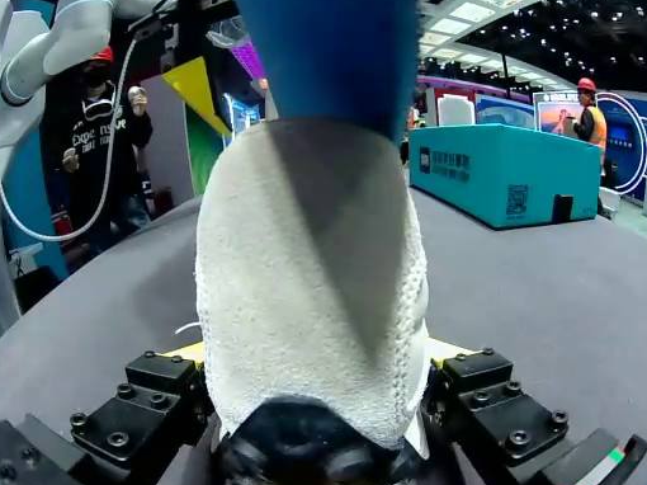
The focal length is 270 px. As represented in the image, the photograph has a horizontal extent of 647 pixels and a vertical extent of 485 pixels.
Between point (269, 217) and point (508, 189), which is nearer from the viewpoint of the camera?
point (269, 217)

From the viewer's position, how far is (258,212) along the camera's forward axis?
0.064 metres

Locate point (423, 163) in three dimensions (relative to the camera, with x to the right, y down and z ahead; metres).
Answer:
(0.215, -0.171, 0.538)

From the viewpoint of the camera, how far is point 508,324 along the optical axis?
5.89 inches

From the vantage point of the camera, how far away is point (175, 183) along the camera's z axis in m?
4.085

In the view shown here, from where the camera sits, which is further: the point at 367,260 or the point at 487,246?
the point at 487,246

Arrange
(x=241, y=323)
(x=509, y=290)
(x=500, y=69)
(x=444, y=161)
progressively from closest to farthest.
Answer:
(x=241, y=323) → (x=509, y=290) → (x=444, y=161) → (x=500, y=69)

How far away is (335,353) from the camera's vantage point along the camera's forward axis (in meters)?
0.058

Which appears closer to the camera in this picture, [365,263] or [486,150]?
[365,263]

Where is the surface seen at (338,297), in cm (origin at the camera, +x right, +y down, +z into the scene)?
(0.3, 1.3, 6.1)

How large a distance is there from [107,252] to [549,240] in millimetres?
694

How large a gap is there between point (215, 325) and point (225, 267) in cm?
1.6

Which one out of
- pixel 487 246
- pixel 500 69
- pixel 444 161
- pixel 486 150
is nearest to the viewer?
pixel 487 246

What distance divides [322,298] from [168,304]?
0.697 ft

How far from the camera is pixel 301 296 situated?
61mm

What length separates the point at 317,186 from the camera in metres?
0.065

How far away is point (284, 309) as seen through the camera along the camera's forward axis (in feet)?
0.198

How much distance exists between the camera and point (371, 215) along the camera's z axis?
0.065 metres

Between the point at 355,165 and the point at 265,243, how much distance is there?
0.030 m

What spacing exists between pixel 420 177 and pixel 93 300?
62.9cm

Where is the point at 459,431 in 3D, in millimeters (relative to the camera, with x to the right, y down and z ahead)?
(40, 55, 57)

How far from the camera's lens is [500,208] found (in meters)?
0.302

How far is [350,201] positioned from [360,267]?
0.64 inches
